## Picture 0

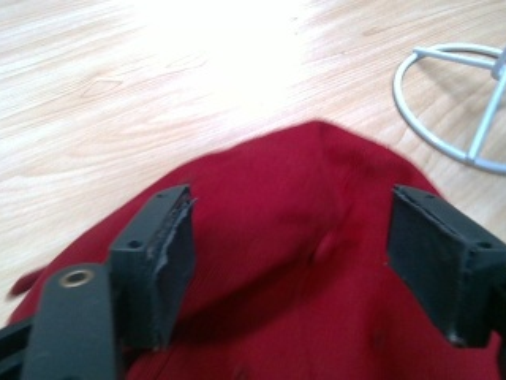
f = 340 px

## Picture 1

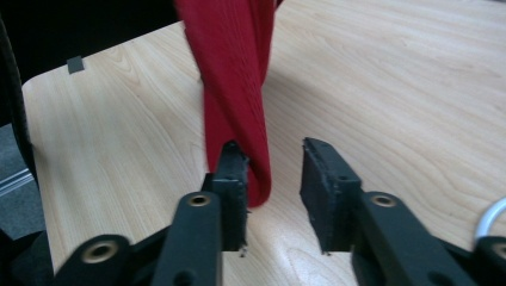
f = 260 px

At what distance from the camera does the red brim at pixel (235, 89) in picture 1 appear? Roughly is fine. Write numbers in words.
Three inches
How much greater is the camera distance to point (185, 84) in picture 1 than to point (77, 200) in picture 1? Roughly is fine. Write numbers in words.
Four inches
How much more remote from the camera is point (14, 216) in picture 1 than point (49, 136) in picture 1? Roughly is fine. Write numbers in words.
Thirty-one inches
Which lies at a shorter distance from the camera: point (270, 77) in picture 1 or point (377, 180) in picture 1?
Point (377, 180) in picture 1
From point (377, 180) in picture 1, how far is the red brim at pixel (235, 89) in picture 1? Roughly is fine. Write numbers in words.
Six inches
